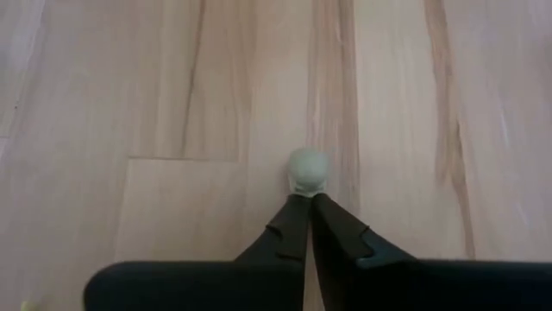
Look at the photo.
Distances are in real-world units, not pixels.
> What's the as-the-crow-flies distance from pixel (487, 218) to pixel (404, 222)? Round it. Answer in a sentence.
The distance separating pixel (487, 218) and pixel (404, 222) is roughly 4 cm.
> i need the depth for pixel (337, 112)
Round it. Answer in a sentence.
Pixel (337, 112) lies at roughly 12 cm from the camera.
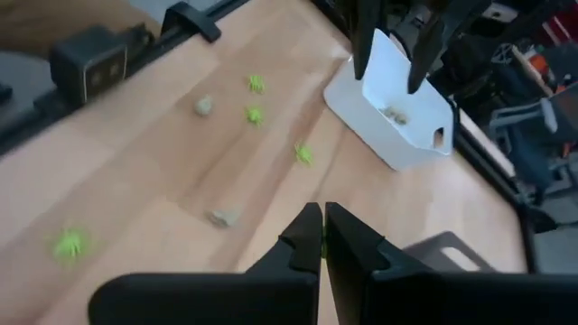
> What's the as-the-crow-flies distance from pixel (126, 117) to pixel (106, 183)? Round it. Answer in a sentence.
The distance separating pixel (126, 117) and pixel (106, 183) is roughly 6 cm.
> i need the depth for pixel (507, 243)
Round it. Answer in a sentence.
Pixel (507, 243) lies at roughly 59 cm from the camera.
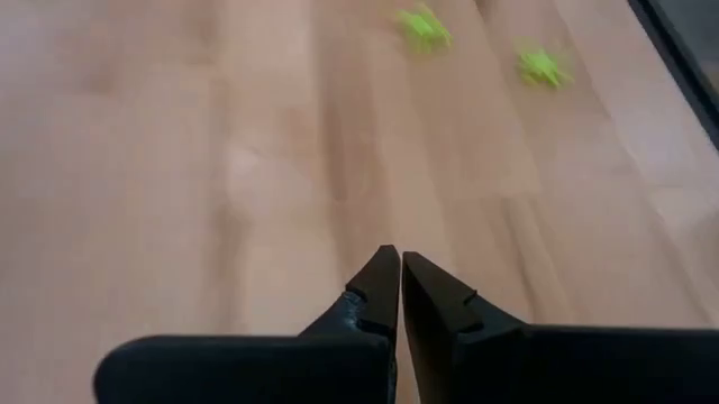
> What's the as-the-crow-flies distance from pixel (447, 312) to pixel (243, 256)? Round it. Answer in a sentence.
The distance separating pixel (447, 312) and pixel (243, 256) is roughly 10 cm.
> i need the depth for pixel (689, 110)
Round it. Answer in a sentence.
Pixel (689, 110) lies at roughly 18 cm from the camera.
